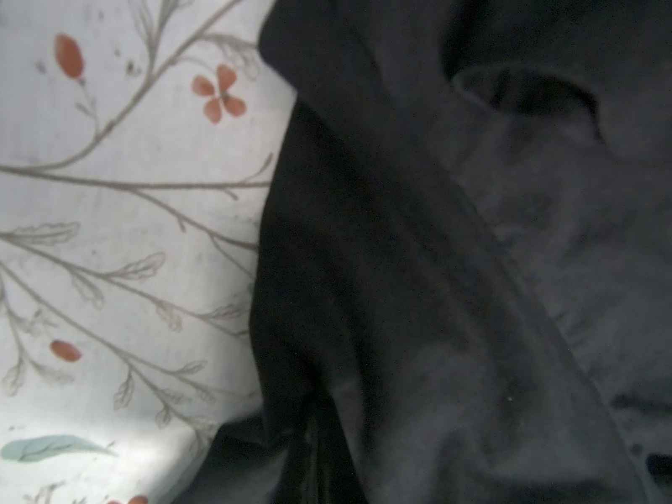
The camera sees the point at (452, 60) at a depth of 69 millimeters.
As the crow flies, the point at (452, 60) to the point at (533, 192) is 39 millimeters.
In camera coordinates, the point at (44, 217) has a depth of 66 millimeters.
From the viewpoint of this photo, the point at (533, 192) is 80 millimeters away.
In camera coordinates, the point at (171, 337) has a depth of 81 millimeters.
The segment joining the point at (160, 397) and the point at (171, 337) has a length of 21 millimeters.
